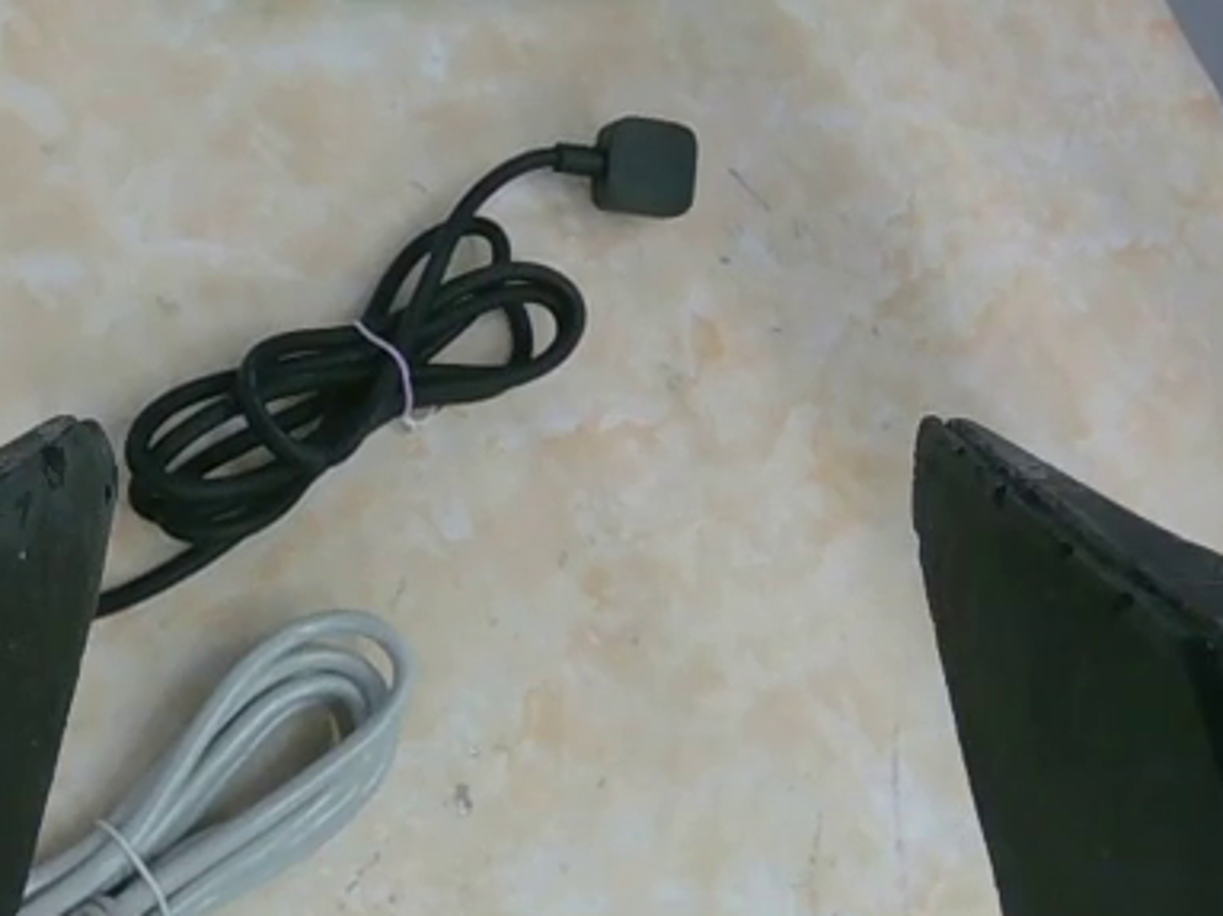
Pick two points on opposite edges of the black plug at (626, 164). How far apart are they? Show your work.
Real size ≈ 4.8 cm
Edges: (564, 156), (694, 173)
Size in the image = sqrt((694 - 564)^2 + (173 - 156)^2) = 131 px
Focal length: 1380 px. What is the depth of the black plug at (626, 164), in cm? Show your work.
Distance from the camera = focal length * real size / size in the image = 1380 * 4.8 / 131 = 50.6 cm
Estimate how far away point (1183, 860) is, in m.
0.091
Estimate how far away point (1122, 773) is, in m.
0.100
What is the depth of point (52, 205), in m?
0.427
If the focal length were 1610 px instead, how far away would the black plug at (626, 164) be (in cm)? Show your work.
Distance from the camera = focal length * real size / size in the image = 1610 * 4.8 / 131 = 59.0 cm
